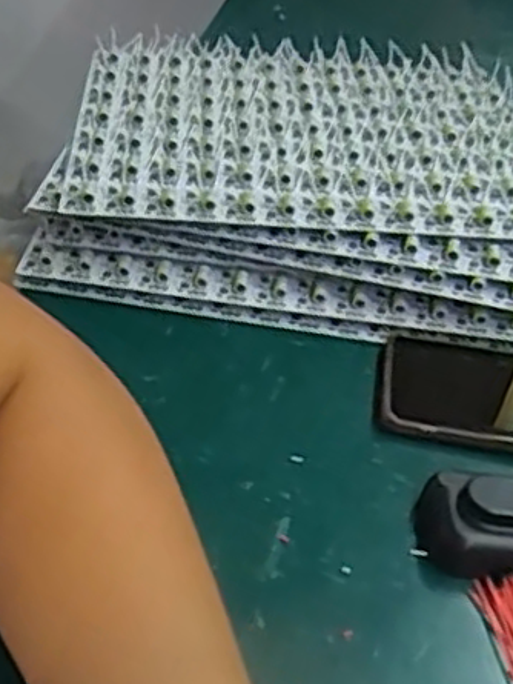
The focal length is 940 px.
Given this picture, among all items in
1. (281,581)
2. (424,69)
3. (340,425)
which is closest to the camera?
(281,581)

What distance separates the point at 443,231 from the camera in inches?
21.59

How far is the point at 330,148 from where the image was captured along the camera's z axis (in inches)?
24.05

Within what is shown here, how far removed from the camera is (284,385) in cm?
49.8

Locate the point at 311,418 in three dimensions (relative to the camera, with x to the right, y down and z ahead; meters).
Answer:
(0.027, 0.039, 0.478)

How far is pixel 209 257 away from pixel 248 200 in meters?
0.04

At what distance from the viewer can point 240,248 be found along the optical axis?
544 millimetres

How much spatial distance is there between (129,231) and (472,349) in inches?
8.14

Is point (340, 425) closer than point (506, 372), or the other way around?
point (340, 425)

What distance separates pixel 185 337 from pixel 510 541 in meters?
0.21

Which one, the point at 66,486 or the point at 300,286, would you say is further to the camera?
the point at 300,286

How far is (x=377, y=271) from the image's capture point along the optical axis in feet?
1.77

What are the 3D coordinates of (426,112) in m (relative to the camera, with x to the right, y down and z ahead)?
(0.115, -0.155, 0.666)

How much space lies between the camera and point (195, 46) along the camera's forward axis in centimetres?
71.8

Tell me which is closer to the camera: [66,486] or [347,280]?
[66,486]

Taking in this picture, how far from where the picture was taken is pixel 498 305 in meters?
0.53

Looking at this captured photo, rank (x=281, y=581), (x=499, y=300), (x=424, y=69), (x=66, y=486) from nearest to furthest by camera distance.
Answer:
(x=66, y=486)
(x=281, y=581)
(x=499, y=300)
(x=424, y=69)

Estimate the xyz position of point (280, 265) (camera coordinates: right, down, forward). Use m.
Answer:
(0.013, -0.043, 0.545)

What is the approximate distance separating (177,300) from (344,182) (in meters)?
0.12

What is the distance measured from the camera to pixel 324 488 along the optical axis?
439 mm

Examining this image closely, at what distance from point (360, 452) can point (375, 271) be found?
0.399 feet

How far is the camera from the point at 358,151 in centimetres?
61.2

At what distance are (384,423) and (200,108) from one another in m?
0.27
